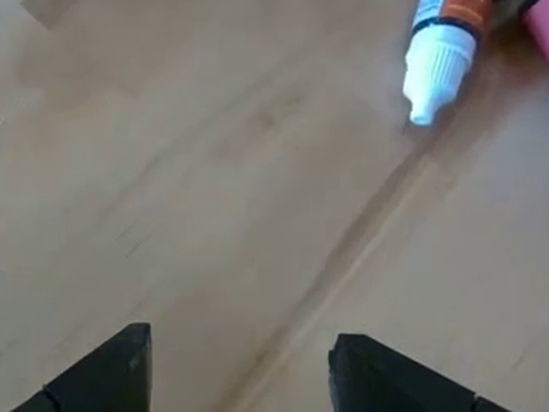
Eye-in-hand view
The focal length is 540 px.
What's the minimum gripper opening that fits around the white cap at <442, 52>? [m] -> about 0.015 m
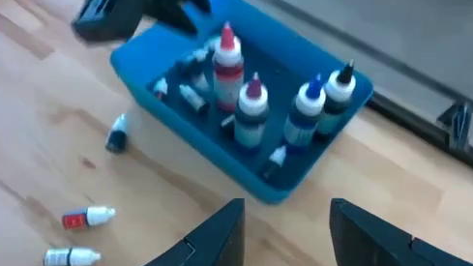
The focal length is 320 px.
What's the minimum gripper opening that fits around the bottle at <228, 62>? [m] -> about 0.031 m
